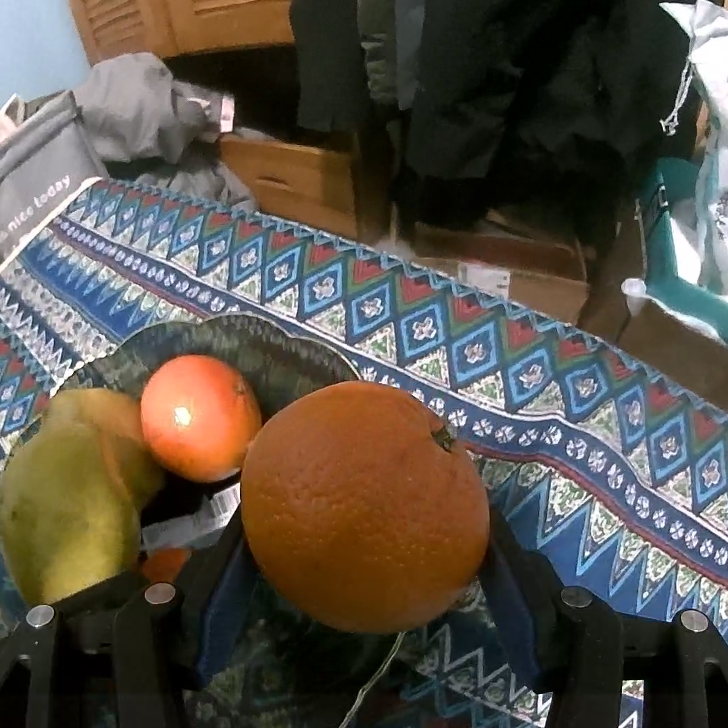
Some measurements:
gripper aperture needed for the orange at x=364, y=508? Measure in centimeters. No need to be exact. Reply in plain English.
About 5 cm.
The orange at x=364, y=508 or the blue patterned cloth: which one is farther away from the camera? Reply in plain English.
The blue patterned cloth is farther.
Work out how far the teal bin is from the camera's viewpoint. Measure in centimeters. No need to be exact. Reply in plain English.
Somewhere near 36 cm.
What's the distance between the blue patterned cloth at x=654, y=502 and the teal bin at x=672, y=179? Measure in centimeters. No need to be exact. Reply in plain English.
Roughly 43 cm in a straight line.
